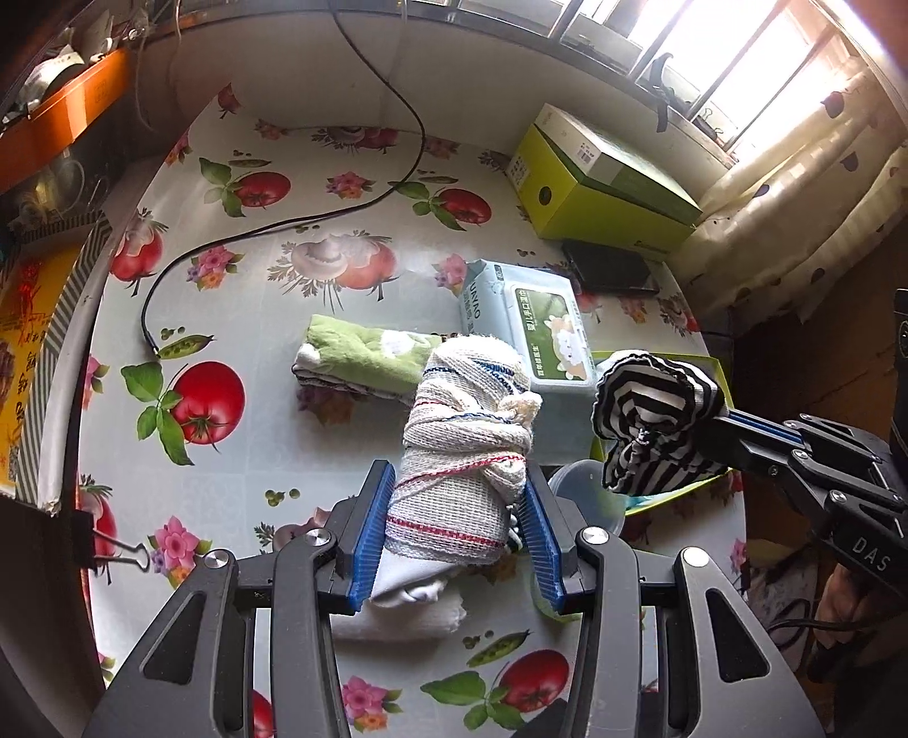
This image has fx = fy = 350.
(1) Next, the distance between the green towel @ 383,360 and the white woven cloth @ 468,434.
(a) 16 in
(b) 4 in
(c) 10 in
(d) 6 in
Solution: (d) 6 in
(2) What depth does the camera see the white woven cloth @ 468,434 at?
(a) 8 in
(b) 15 in
(c) 4 in
Solution: (c) 4 in
